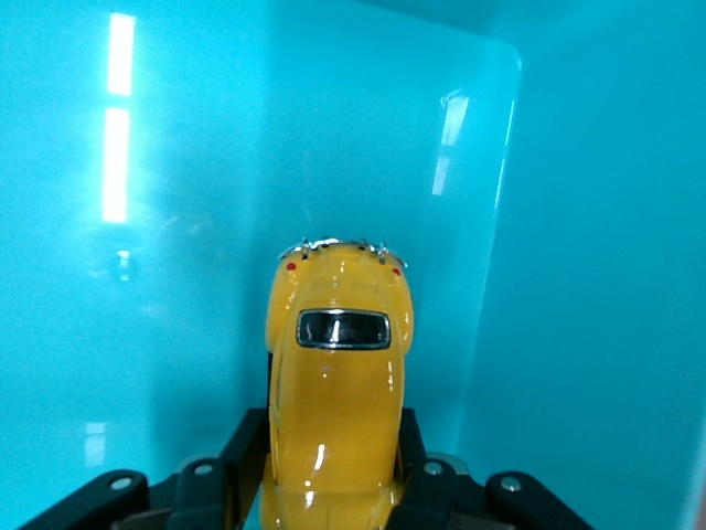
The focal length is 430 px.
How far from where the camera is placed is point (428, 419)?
19.7cm

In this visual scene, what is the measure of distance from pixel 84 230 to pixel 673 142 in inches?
7.54

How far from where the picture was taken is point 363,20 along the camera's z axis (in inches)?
6.19

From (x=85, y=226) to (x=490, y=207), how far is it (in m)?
0.16

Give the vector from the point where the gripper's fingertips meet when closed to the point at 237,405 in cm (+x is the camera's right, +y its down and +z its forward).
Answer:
(-3.8, -0.7, 1.0)

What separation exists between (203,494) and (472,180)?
14.9 centimetres

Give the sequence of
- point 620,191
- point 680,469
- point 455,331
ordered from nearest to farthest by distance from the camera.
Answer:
point 680,469
point 620,191
point 455,331

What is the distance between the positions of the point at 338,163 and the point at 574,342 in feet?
0.36

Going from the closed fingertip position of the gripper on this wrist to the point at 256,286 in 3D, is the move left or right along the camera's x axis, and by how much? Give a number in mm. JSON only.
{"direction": "left", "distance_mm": 29}

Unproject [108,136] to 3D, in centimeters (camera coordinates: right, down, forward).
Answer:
(-8.6, -4.6, 14.7)

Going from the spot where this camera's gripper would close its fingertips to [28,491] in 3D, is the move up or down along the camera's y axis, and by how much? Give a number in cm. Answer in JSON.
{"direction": "down", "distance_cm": 2.2}

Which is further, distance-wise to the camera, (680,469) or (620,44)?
(620,44)

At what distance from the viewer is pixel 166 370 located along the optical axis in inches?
6.51

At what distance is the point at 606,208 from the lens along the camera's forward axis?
0.463 feet

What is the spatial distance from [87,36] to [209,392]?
0.436 ft

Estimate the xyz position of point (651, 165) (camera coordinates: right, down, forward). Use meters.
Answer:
(0.089, -0.031, 0.127)

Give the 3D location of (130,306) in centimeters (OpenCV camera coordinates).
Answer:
(-8.4, 1.4, 15.9)

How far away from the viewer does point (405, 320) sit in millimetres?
138

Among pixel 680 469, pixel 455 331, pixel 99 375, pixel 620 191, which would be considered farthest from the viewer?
pixel 455 331

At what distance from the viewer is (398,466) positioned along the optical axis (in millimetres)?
127

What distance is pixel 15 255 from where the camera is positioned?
14.7cm

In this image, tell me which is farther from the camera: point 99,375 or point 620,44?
point 99,375

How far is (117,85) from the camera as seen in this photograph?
0.473 feet

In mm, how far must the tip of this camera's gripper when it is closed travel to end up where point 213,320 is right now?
62

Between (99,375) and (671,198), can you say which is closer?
(671,198)

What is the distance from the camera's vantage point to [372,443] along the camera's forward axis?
127 millimetres

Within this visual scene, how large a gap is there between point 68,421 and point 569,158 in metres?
0.21
